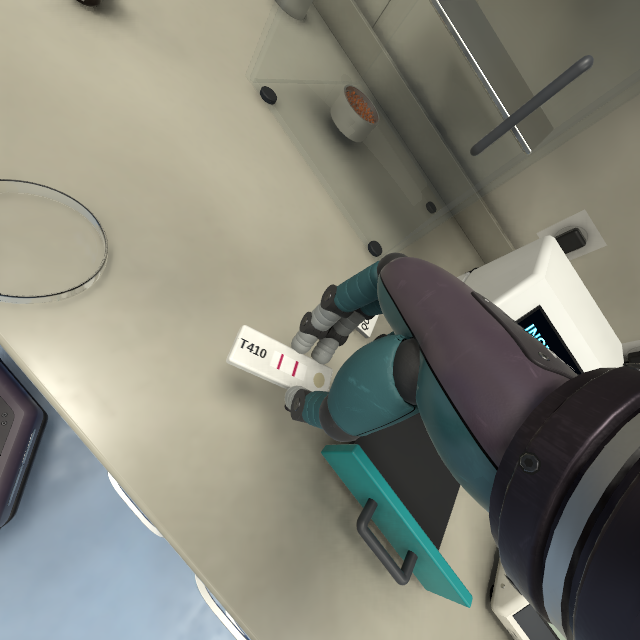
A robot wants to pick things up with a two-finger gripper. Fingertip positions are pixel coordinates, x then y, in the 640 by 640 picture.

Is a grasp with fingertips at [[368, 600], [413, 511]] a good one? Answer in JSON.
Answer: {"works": true}

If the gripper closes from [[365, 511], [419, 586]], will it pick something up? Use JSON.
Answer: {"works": false, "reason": "finger_hits_object"}

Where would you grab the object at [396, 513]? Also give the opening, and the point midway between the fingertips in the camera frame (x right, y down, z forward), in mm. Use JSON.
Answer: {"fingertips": [[357, 580], [399, 495]], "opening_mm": 78, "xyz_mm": [52, 184, 260]}

